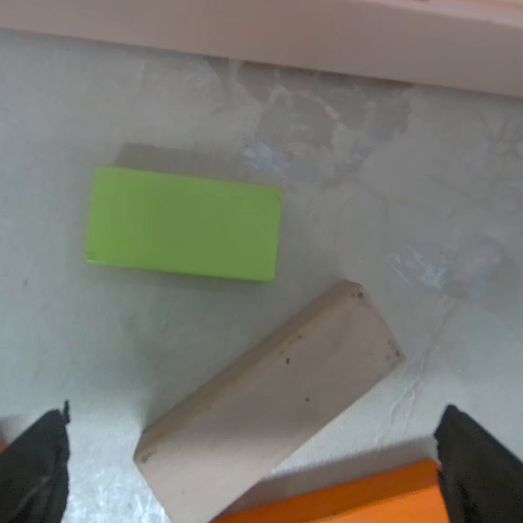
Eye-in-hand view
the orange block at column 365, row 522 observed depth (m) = 0.13
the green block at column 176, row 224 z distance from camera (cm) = 12
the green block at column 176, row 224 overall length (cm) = 6
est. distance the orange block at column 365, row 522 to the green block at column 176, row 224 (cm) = 11
